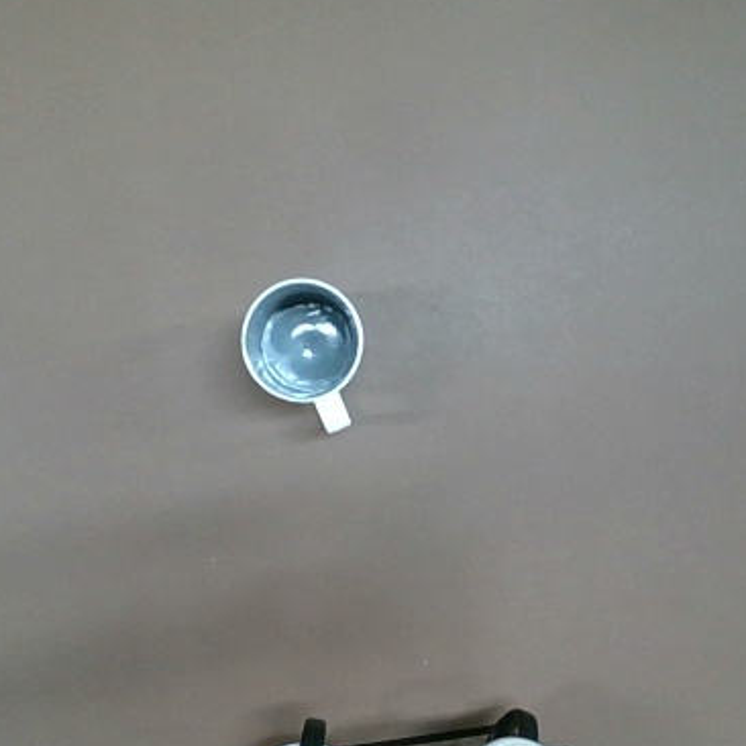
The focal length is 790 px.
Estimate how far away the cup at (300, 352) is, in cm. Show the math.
Actual size: about 8.6 cm
Edges: (241, 342), (358, 362)
Size in the image = sqrt((358 - 241)^2 + (362 - 342)^2) = 119 px
Depth = focal length * actual size / size in the image = 790 * 8.6 / 119 = 57.1 cm
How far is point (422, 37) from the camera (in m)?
0.590
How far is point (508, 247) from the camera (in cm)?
61.0
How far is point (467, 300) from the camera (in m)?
0.616
